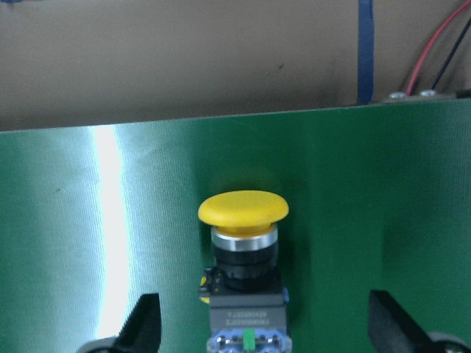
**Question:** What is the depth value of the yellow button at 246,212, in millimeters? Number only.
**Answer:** 147

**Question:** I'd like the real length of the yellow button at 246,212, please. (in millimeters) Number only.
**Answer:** 40

